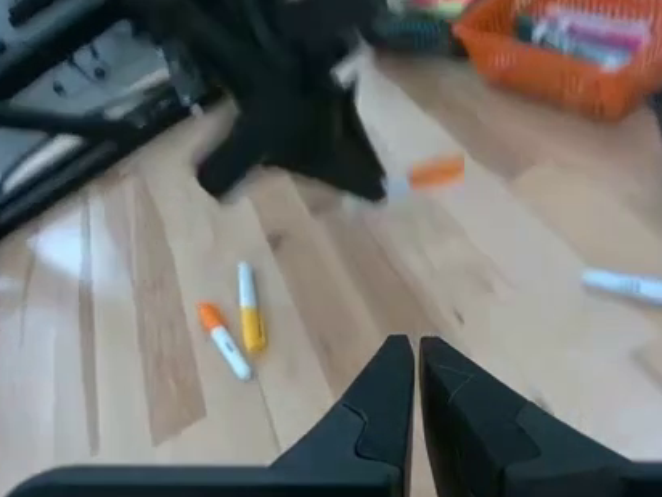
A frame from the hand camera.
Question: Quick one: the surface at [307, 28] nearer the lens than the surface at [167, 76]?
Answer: Yes

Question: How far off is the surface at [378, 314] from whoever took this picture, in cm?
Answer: About 35.2 cm

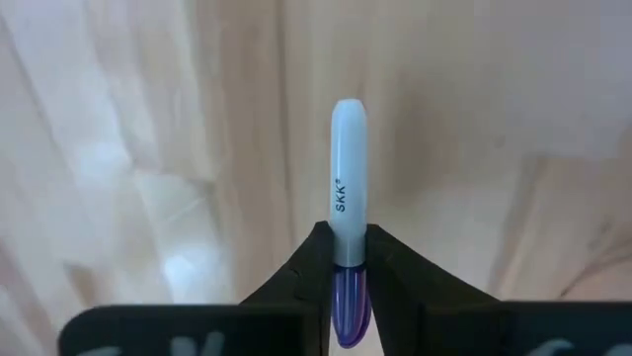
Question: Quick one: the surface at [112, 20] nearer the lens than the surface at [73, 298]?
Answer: Yes

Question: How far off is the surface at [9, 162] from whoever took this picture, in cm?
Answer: About 17.4 cm

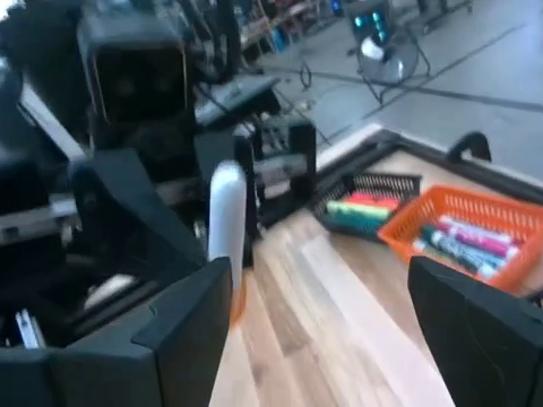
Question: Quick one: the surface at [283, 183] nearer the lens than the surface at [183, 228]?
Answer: No

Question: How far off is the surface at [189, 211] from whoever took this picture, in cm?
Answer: About 20.3 cm

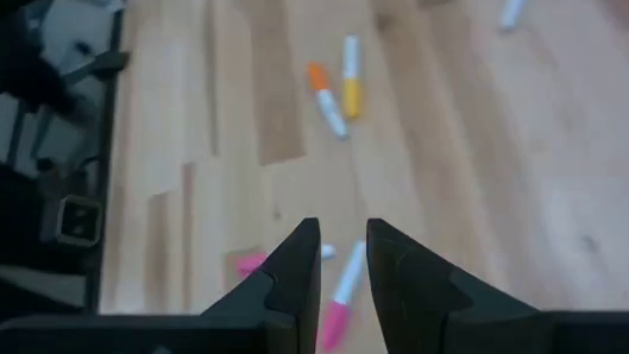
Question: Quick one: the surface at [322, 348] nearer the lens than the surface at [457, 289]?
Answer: No

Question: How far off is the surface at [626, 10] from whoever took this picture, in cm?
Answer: About 30.1 cm

